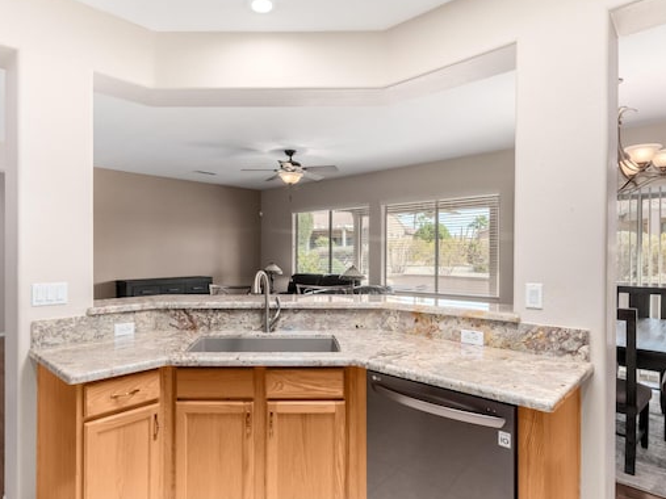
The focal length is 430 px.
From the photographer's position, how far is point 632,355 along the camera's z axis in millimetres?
2690

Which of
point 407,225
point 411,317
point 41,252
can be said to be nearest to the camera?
point 41,252

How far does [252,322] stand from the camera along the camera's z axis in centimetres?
250

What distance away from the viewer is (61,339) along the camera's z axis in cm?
204

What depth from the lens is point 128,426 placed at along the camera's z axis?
1.75 meters

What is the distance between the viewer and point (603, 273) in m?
1.82

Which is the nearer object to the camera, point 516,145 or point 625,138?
point 516,145

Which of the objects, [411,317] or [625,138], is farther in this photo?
[625,138]

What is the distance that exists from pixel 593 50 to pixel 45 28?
8.26 ft

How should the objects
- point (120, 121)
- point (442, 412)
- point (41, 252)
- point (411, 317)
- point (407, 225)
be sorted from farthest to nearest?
point (407, 225), point (120, 121), point (411, 317), point (41, 252), point (442, 412)

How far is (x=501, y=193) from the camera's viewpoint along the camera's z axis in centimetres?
577

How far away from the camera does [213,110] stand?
157 inches

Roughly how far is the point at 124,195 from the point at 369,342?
6012mm

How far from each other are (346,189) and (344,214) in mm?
450

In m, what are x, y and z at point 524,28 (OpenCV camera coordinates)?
(0.87, -1.01, 2.06)

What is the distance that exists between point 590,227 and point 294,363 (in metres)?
1.37

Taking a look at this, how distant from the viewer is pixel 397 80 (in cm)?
253

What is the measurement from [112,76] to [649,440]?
14.2 feet

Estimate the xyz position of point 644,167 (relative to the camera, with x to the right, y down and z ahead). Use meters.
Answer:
(2.22, -0.58, 3.25)

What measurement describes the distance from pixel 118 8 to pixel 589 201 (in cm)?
249

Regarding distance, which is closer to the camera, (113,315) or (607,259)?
(607,259)

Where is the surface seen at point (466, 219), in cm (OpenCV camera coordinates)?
(187, -41, 620)

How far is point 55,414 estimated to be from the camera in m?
1.79
